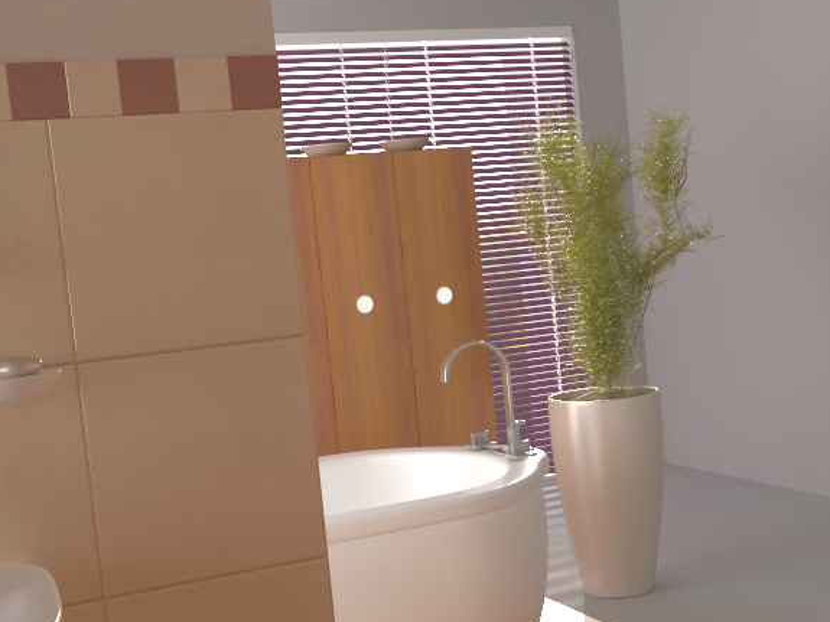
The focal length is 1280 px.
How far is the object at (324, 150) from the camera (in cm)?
413.4
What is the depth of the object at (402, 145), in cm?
423.9
